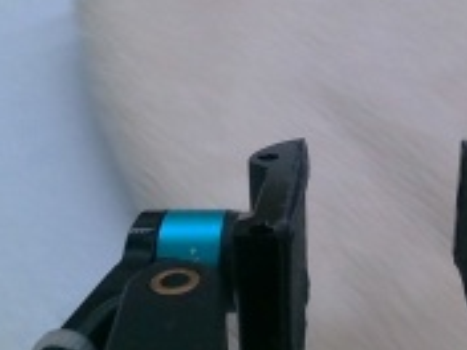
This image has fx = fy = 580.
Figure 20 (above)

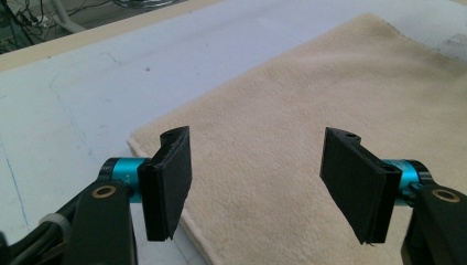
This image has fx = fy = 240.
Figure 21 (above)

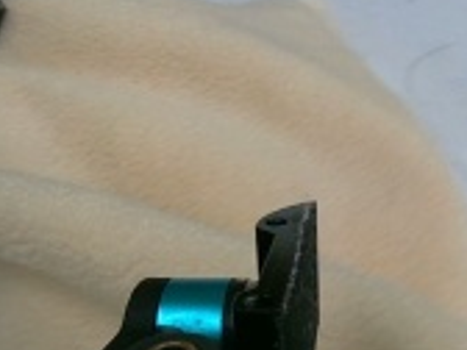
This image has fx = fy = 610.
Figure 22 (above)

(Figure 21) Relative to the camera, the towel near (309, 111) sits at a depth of twenty-three centimetres.
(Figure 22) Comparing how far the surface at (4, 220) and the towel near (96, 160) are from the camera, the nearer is the surface at (4, 220).
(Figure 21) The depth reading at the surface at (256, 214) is seventeen centimetres.
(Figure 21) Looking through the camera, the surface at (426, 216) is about six centimetres away.
